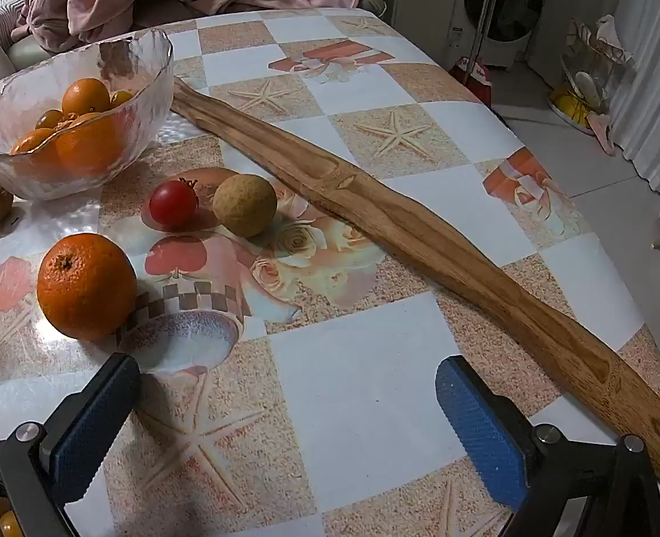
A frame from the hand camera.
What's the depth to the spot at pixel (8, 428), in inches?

3.2 inches

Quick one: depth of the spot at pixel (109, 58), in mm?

168 millimeters

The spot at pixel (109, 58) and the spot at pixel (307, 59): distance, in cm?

14.9 centimeters

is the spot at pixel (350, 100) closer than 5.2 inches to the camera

no

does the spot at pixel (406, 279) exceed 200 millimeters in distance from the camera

no

